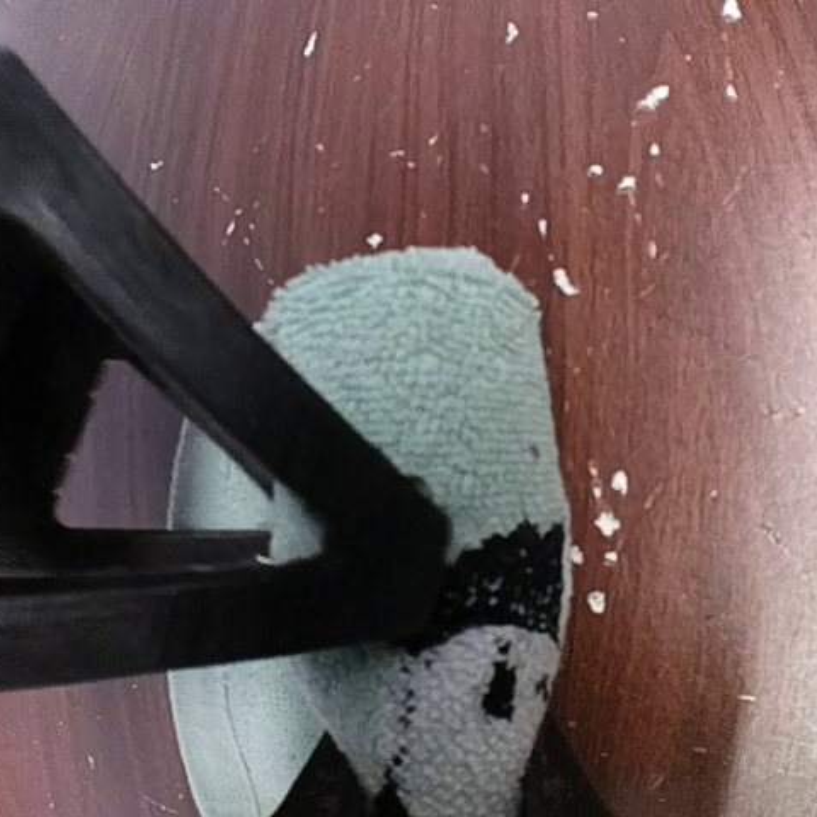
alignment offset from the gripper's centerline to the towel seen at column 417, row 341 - left: 0.4 cm; up: 6.6 cm
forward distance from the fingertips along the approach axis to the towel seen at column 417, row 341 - 0.8 cm
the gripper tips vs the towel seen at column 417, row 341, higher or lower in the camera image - lower
